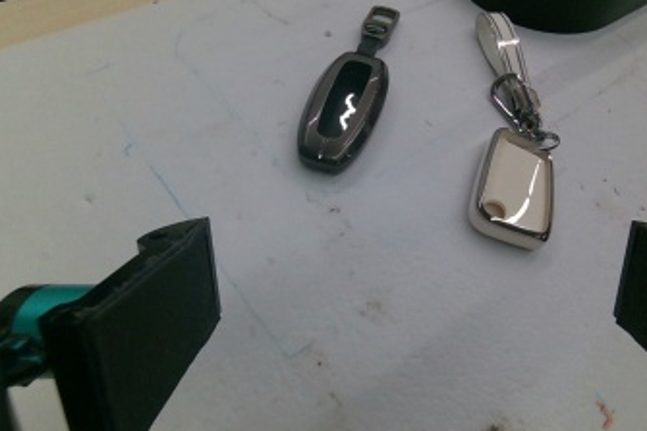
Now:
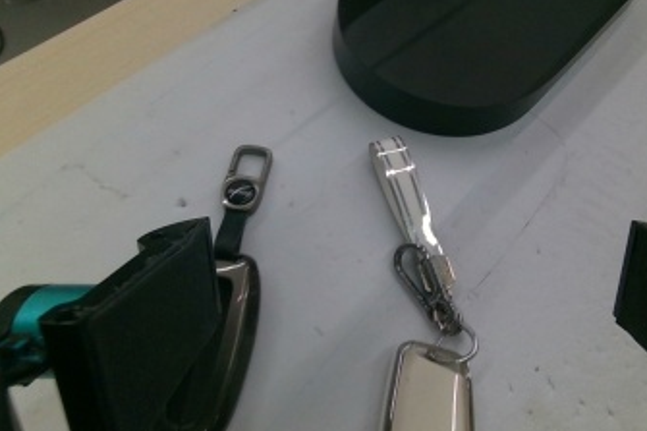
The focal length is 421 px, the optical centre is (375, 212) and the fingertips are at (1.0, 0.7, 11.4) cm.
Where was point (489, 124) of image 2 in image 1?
[575, 24]
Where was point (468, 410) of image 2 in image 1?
[548, 180]
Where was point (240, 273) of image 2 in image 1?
[377, 64]
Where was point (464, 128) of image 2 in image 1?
[554, 24]
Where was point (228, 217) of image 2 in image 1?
[366, 40]
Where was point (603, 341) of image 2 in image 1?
out of view
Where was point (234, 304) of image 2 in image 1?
[371, 81]
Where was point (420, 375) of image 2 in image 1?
[510, 153]
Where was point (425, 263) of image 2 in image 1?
[518, 90]
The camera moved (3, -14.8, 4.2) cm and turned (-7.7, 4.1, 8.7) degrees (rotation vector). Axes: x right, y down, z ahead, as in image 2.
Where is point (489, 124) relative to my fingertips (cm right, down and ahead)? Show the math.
Same point in image 1: (575, 24)
Lens distortion: small
Corrected for the turn = (575, 24) rotated by (7.7, -4.1, -8.7) degrees = (517, -70)
Shift in y = -70 - 124 = -194 px
Pixels from centre = -70 - 212 = -282 px
Depth = (focal length * move down - pixels from centre * move ahead) / shift = (421 * (-14.8) - (-282) * 4.2) / (-194) = (-6230.8 - (-1184.4)) / (-194) = -5046.4 / (-194) = 26.0 cm
Right of the camera = (x - centre x) * depth / focal length = (489 - 375) * 26.0 / 421 = 7.0 cm
Down from the camera = (y - centre y) * depth / focal length = (124 - 212) * 26.0 / 421 = -5.4 cm
From the fingertips = (right, down, depth) - fingertips = (7.0, -5.4, 26.0) - (1.0, 0.7, 11.4) = (6.0, -6.1, 14.6) cm
Between the fingers? no
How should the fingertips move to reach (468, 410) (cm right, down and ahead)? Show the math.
Same point in image 1: (548, 180)
Lens distortion: small
Corrected for the turn = (548, 180) rotated by (7.7, -4.1, -8.7) degrees = (506, 100)
Shift in y = 100 - 410 = -310 px
Pixels from centre = 100 - 212 = -112 px
Depth = (focal length * move down - pixels from centre * move ahead) / shift = (421 * (-14.8) - (-112) * 4.2) / (-310) = (-6230.8 - (-470.4)) / (-310) = -5760.4 / (-310) = 18.6 cm
Right of the camera = (x - centre x) * depth / focal length = (468 - 375) * 18.6 / 421 = 4.1 cm
Down from the camera = (y - centre y) * depth / focal length = (410 - 212) * 18.6 / 421 = 8.7 cm
From the fingertips = (right, down, depth) - fingertips = (4.1, 8.7, 18.6) - (1.0, 0.7, 11.4) = (3.1, 8.0, 7.2) cm
Between the fingers? no
